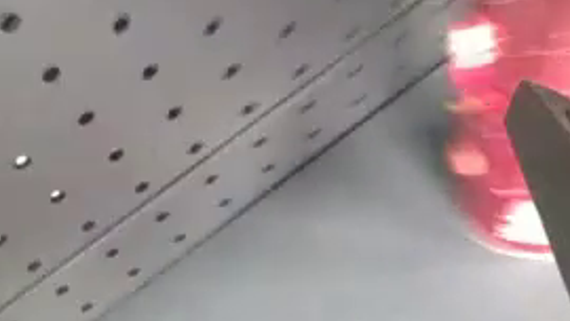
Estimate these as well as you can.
In camera coordinates, pixel column 444, row 309 has a depth of 28.2 cm.
Relative to the camera, pixel column 319, row 45 sits at a depth of 26.3 cm.
In camera coordinates, pixel column 144, row 110 has a depth of 22.6 cm.
